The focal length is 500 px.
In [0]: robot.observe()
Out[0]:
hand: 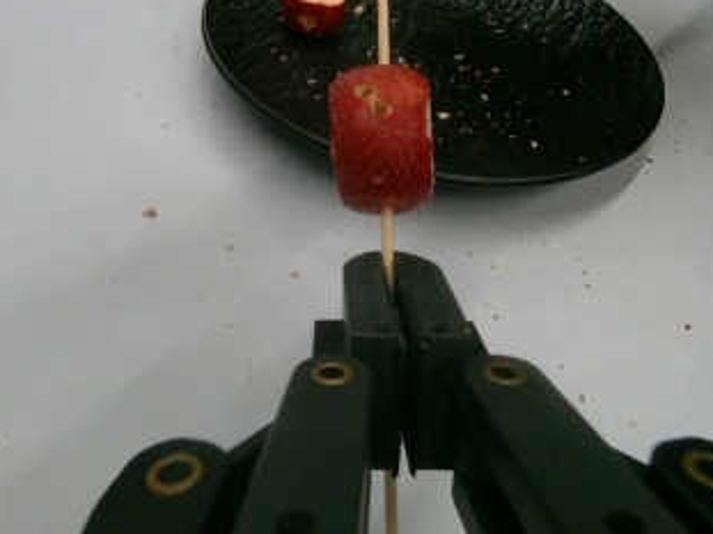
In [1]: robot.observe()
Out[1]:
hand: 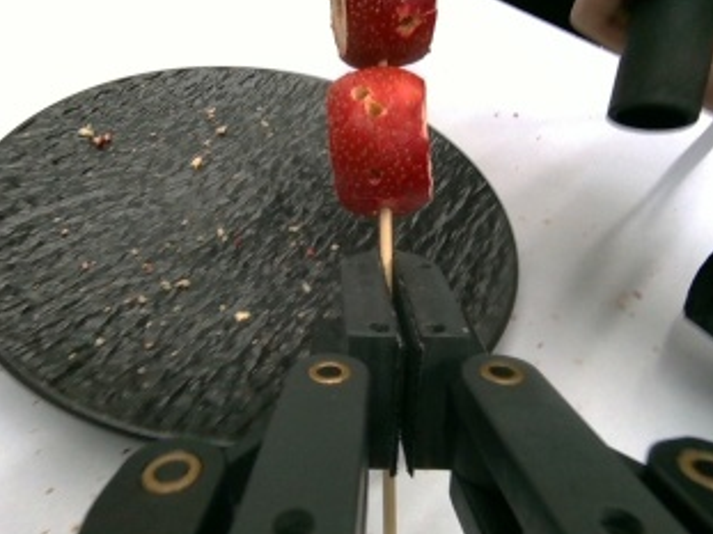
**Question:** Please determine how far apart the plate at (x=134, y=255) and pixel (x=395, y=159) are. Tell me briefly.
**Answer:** The distance separating the plate at (x=134, y=255) and pixel (x=395, y=159) is roughly 12.5 cm.

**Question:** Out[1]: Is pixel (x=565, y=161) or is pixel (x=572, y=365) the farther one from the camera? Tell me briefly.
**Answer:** Measured from the camera, the farther of pixel (x=565, y=161) and pixel (x=572, y=365) is pixel (x=565, y=161).

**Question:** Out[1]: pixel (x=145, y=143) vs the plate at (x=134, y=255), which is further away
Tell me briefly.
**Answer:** Between pixel (x=145, y=143) and the plate at (x=134, y=255), the object deeper in the scene is pixel (x=145, y=143).

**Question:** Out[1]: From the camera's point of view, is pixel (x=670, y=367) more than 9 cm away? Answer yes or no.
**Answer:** yes

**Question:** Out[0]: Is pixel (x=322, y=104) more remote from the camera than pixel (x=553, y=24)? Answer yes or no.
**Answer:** no

